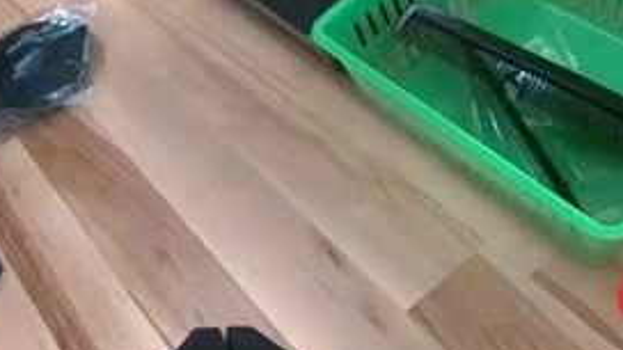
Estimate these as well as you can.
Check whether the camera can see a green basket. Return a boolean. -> true
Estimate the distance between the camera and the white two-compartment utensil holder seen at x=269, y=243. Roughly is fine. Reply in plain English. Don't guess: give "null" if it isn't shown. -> null
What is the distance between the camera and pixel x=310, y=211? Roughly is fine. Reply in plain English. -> From the viewpoint of this photo, pixel x=310, y=211 is 35 centimetres away.
